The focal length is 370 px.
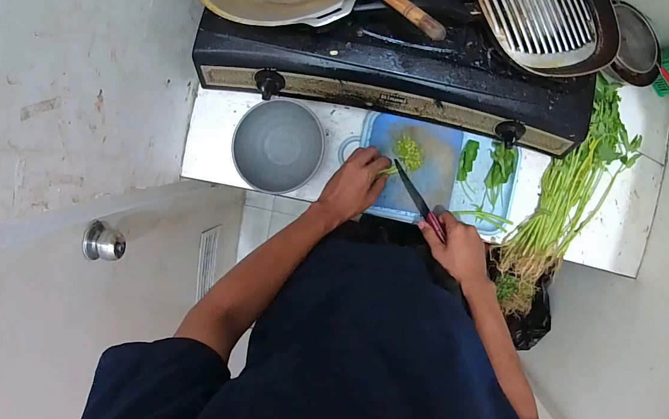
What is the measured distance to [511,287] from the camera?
1.111 m

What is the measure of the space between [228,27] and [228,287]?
1.357 ft

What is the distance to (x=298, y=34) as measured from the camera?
1.753 ft

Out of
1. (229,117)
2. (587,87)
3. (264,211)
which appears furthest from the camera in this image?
(264,211)

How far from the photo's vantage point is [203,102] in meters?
0.690

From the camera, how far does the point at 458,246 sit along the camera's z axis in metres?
0.551

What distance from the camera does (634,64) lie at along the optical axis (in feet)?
1.860

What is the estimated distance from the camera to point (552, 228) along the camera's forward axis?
2.181 feet

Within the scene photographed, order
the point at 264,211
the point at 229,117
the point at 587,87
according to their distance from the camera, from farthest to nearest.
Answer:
the point at 264,211 → the point at 229,117 → the point at 587,87

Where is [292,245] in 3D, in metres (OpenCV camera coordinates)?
(-0.058, 0.048, 0.501)

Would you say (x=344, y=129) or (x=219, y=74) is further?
(x=344, y=129)

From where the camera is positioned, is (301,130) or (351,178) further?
(301,130)

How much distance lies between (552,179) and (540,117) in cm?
16.7

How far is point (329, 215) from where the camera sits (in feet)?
1.874

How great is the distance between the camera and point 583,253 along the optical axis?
0.679 meters

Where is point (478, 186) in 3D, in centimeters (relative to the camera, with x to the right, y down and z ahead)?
(27.6, -4.8, 67.4)

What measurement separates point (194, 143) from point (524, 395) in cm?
72.9

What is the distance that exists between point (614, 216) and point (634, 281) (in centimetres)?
20.3

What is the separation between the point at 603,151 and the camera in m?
0.635

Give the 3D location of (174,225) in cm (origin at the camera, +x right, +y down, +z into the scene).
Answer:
(-43.7, 3.3, 93.2)

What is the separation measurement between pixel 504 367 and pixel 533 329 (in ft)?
2.591

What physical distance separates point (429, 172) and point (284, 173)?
270mm

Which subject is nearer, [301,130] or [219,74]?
[219,74]
